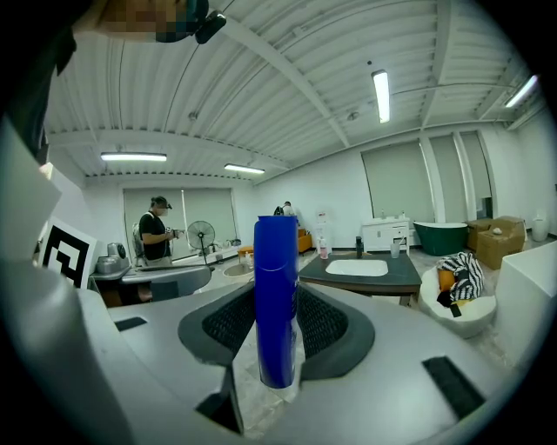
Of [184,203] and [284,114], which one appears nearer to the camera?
[284,114]

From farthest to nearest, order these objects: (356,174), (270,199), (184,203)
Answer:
1. (270,199)
2. (184,203)
3. (356,174)

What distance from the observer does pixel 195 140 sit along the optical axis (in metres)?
1.903

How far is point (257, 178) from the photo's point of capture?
4.944m

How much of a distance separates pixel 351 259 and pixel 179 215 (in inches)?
171.46

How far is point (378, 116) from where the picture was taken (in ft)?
5.722

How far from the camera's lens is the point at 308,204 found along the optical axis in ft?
12.761

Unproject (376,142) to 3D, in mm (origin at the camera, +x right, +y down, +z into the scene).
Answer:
(2361, -1869, 2470)

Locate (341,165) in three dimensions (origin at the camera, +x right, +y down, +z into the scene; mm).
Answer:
(1651, -1435, 3111)

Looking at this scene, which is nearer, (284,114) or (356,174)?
(284,114)

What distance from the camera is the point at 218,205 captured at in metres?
4.325

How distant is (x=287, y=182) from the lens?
4267 mm

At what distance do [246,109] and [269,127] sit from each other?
603 mm

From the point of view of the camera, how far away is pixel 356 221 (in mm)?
3049

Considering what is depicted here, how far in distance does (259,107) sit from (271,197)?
3297mm

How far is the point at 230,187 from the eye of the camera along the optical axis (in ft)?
14.784

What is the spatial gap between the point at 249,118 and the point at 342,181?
2.620m
